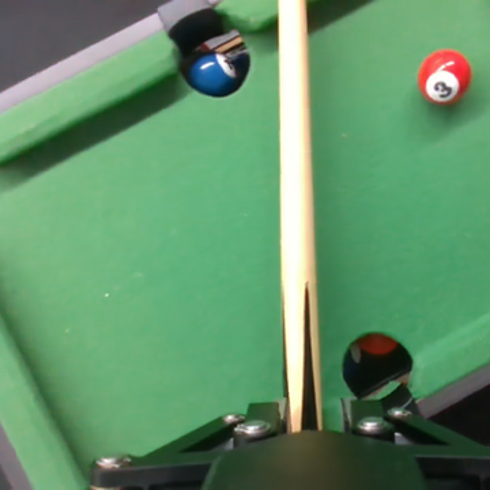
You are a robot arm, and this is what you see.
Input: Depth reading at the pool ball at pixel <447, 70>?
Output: Roughly 28.7 cm.
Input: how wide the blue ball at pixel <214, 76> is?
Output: Probably around 2.3 cm.
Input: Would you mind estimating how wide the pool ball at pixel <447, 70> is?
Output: The pool ball at pixel <447, 70>: about 2.5 cm.
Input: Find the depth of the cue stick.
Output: The cue stick sits about 28.0 cm away.
